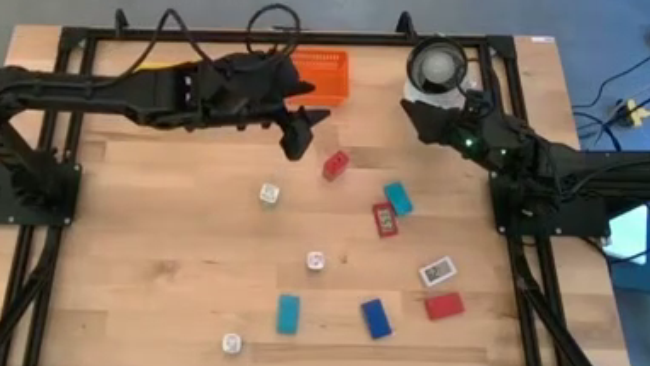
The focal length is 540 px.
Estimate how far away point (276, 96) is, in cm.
74.0
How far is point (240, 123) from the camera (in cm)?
75.1
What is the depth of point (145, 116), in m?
0.686
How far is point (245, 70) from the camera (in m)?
0.666
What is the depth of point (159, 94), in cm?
68.5
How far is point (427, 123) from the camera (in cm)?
88.1
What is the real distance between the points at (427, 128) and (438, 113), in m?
0.030
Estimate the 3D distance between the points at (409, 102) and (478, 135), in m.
0.128
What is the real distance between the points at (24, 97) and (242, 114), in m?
0.272
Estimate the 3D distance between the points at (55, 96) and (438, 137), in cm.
57.9
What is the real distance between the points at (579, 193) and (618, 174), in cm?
9.9
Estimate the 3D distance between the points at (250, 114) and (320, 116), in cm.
11.6
